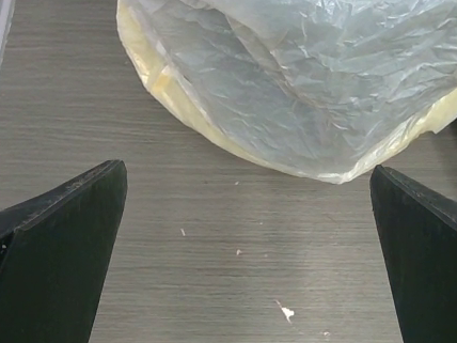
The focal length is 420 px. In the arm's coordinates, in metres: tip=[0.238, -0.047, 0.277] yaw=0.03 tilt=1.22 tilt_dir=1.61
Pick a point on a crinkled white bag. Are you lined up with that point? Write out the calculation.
Crinkled white bag: pixel (311, 71)
Going straight down, the gripper lands at: (254, 233)
Gap right in the picture ≈ 0.026 m
Gap up in the picture ≈ 0.047 m
Picture right, in the arm's axes = (cos(yaw), sin(yaw)) = (cos(0.03), sin(0.03)) = (1.000, 0.030)
Picture up, in the arm's axes = (-sin(yaw), cos(yaw)) = (-0.030, 1.000)
Move = gap right · picture right + gap up · picture up = 0.026 · (1.000, 0.030) + 0.047 · (-0.030, 1.000) = (0.025, 0.048) m
Goal = tip + move = (0.238, -0.047) + (0.025, 0.048) = (0.263, 0.001) m
Distance to move = √(0.025² + 0.048²) = 0.054 m
Lined up (within 0.02 m)? 0.054 ≥ 0.02, so no
